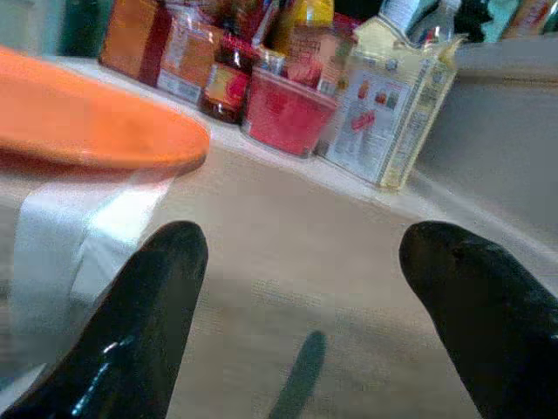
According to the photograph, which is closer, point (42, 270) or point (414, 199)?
point (42, 270)

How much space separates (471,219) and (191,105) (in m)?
0.428

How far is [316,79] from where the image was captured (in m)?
0.439

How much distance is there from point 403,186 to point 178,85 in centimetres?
40.5

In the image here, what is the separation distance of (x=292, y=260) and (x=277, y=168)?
0.617 ft

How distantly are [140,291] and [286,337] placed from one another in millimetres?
109

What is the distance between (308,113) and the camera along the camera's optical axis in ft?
1.462

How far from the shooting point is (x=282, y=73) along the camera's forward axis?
1.591 feet

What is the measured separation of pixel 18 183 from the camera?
0.470 feet

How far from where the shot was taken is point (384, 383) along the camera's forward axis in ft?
0.576

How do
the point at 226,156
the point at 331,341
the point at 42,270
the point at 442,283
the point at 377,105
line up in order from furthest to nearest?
the point at 377,105
the point at 226,156
the point at 331,341
the point at 42,270
the point at 442,283

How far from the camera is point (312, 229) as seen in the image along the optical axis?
0.758 ft

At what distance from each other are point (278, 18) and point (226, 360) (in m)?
0.548

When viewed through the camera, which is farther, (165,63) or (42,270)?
(165,63)

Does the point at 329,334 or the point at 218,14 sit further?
the point at 218,14

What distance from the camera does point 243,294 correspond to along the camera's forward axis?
15.1 centimetres

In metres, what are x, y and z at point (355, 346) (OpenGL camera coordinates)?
(0.037, -0.068, -0.165)

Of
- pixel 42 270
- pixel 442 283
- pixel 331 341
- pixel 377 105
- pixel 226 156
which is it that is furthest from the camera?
pixel 377 105

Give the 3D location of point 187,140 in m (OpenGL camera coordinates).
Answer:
(-0.072, 0.051, -0.273)

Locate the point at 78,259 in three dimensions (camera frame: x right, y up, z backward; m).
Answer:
(-0.083, -0.023, -0.142)

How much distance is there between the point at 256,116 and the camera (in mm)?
462

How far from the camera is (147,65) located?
52.4cm

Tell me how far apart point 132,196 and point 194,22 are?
428mm
